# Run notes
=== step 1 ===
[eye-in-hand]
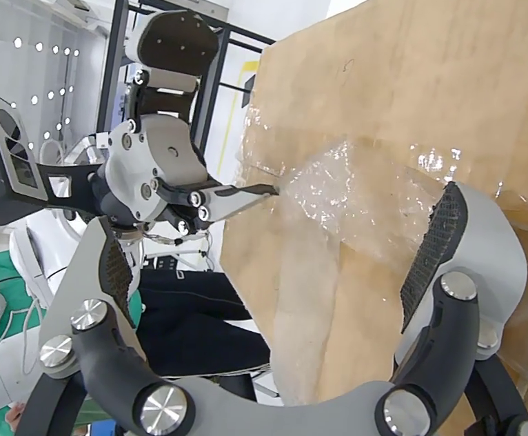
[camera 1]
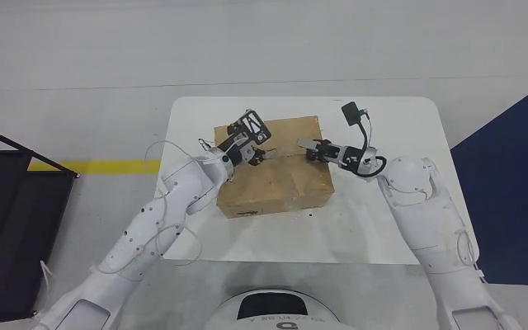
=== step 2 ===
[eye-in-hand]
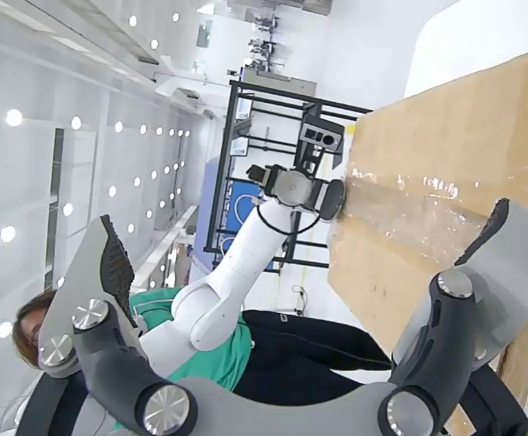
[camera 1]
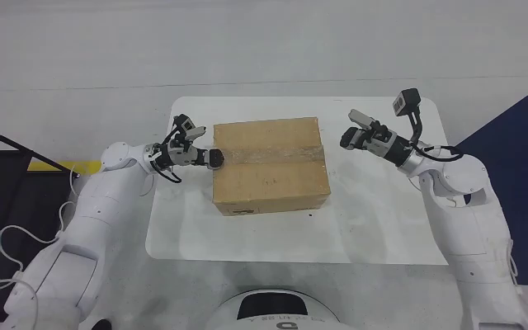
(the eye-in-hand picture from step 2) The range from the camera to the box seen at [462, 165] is 22 centimeters.
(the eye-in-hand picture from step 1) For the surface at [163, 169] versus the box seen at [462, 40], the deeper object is the surface at [163, 169].
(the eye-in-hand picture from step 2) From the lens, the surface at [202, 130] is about 618 centimeters away.
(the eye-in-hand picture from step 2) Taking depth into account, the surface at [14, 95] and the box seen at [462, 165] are 496 centimeters apart.
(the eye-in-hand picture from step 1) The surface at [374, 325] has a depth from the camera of 15 centimeters.
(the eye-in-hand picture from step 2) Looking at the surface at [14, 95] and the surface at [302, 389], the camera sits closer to the surface at [302, 389].
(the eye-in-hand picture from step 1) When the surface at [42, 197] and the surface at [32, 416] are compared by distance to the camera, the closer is the surface at [32, 416].
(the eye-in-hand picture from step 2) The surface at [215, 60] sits 544 centimeters from the camera.
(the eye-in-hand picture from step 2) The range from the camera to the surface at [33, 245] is 464 centimeters.
